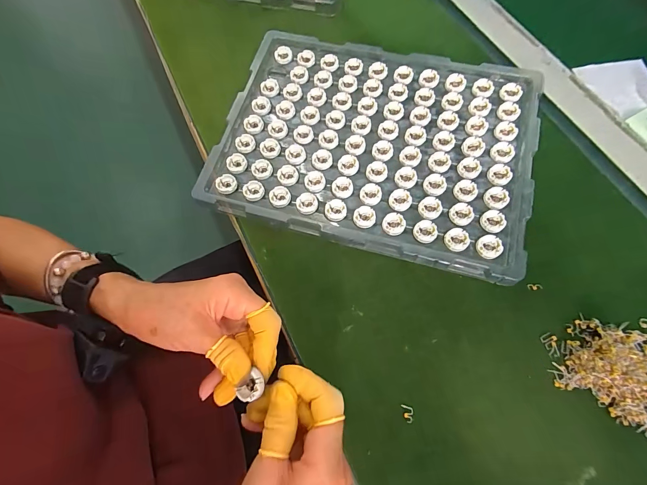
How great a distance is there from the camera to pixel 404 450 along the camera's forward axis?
0.259m

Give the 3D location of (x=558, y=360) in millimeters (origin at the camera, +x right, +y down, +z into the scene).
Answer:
(209, 105, 273)

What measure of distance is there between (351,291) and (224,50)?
1.431 ft

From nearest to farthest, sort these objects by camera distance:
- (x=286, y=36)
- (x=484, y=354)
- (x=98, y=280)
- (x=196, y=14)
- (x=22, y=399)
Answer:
1. (x=22, y=399)
2. (x=98, y=280)
3. (x=484, y=354)
4. (x=286, y=36)
5. (x=196, y=14)

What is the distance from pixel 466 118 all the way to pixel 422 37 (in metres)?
0.183

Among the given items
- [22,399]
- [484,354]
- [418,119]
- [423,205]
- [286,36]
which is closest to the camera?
[22,399]

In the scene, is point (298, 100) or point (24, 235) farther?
point (298, 100)

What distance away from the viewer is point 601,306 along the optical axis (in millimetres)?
284

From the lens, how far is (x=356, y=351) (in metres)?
0.291

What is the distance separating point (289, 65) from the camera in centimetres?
39.6

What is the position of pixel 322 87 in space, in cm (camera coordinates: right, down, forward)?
(-0.1, -19.3, 38.0)

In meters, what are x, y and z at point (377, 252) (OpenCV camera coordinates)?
(0.056, 0.010, 0.316)

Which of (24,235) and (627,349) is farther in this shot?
(24,235)

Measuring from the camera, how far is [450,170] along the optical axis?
0.334 meters

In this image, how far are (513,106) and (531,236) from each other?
0.514 ft

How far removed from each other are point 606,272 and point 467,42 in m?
0.337

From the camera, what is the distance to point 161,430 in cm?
30.3

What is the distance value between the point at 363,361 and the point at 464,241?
6.02 inches

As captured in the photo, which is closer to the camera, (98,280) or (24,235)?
(98,280)

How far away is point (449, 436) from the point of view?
0.262m

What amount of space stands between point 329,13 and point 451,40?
0.174 m

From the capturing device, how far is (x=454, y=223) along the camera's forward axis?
1.031ft

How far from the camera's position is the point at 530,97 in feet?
1.152
